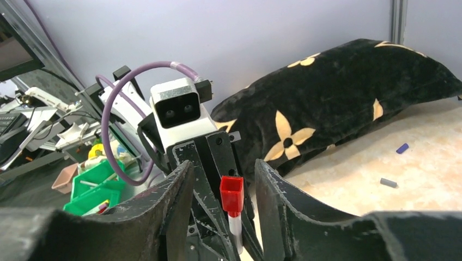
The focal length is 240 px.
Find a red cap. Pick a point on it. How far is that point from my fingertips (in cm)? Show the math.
Where the fingertips would meet: pixel (224, 164), depth ≈ 14.9 cm
Red cap: pixel (231, 186), depth ≈ 14.0 cm
Forward = object depth - fingertip depth = 14.0 - 14.9 = -0.9 cm
Right of the fingertips ≈ 0.4 cm
Down from the fingertips ≈ 1.2 cm
Distance = √(forward² + right² + down²) = √((-0.9)² + 0.4² + 1.2²) = 1.6 cm
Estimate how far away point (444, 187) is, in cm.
49.0
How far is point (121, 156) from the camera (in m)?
0.926
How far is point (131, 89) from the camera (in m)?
0.427
